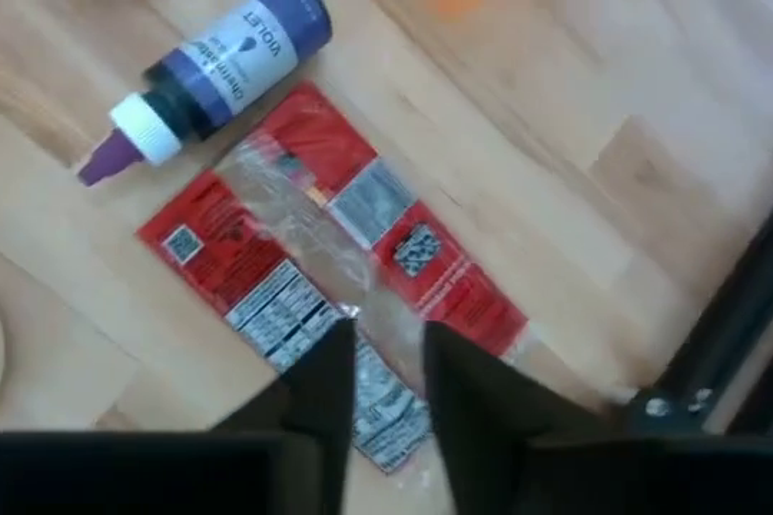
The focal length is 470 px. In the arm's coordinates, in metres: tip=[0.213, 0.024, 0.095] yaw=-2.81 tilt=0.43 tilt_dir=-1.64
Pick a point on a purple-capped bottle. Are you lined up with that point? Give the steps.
Purple-capped bottle: at (221, 70)
Going straight down, the gripper lands at: (326, 307)
Offset right in the image ~ -0.046 m
Offset up in the image ~ 0.095 m
Image right, in the arm's axes = (cos(yaw), sin(yaw)) = (cos(-2.81), sin(-2.81)) = (-0.946, -0.326)
Image up, in the arm's axes = (-sin(yaw), cos(yaw)) = (0.326, -0.946)
Move = offset right * image right + offset up * image up = -0.046 * (-0.946, -0.326) + 0.095 * (0.326, -0.946) = (0.074, -0.075) m
Target = tip + move = (0.213, 0.024) + (0.074, -0.075) = (0.287, -0.051) m
Distance to move = sqrt(0.074**2 + (-0.075)**2) = 0.105 m
Lined up (within 0.02 m)? 0.105 >= 0.02, so no
